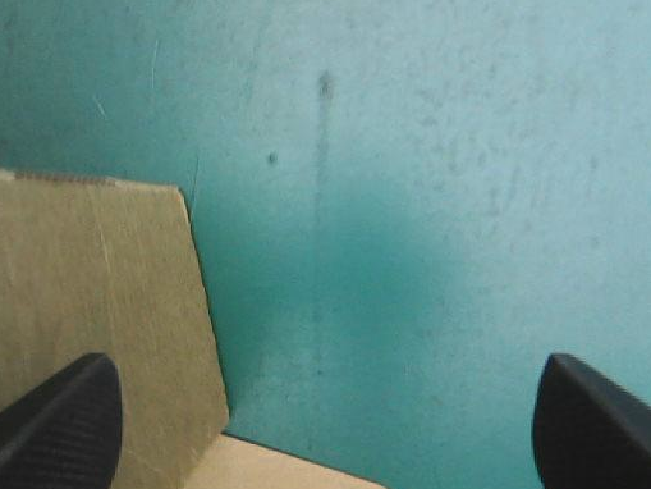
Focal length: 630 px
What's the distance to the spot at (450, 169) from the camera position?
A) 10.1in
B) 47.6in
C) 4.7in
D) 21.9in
A
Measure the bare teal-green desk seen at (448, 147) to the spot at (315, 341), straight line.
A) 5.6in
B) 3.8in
B
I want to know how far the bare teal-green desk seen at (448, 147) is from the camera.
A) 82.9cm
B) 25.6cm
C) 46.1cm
B
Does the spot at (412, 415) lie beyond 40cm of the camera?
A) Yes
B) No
B
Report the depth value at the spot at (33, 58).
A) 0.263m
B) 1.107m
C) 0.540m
A
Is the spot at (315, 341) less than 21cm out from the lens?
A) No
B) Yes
A
